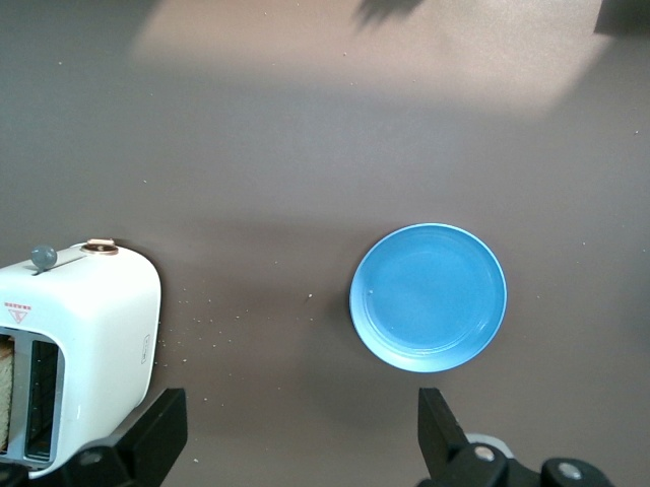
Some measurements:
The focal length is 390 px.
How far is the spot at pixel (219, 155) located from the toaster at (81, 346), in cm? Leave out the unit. 26.3
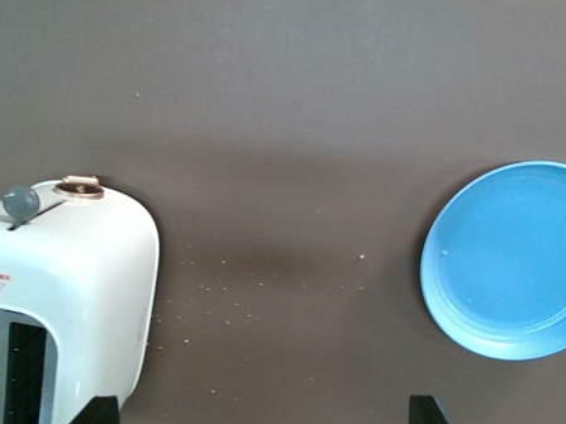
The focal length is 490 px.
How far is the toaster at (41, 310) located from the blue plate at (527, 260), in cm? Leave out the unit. 42.4
